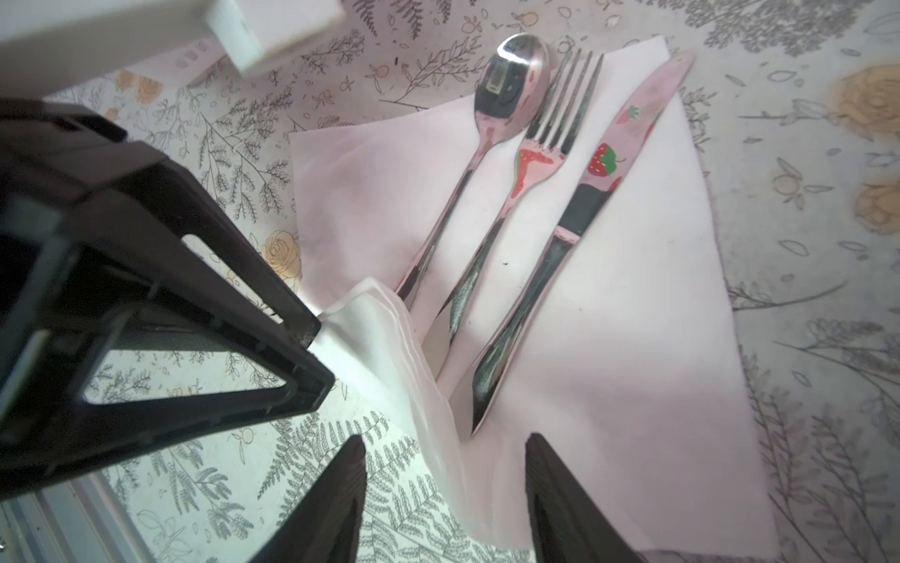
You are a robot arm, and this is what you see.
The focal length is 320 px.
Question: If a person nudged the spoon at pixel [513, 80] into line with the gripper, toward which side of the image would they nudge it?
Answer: left

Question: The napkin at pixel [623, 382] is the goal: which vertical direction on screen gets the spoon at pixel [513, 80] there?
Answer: down

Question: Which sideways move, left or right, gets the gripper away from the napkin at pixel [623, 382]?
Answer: left

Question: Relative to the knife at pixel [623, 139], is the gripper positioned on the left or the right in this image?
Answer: left

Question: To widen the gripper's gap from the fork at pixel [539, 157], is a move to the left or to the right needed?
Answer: left

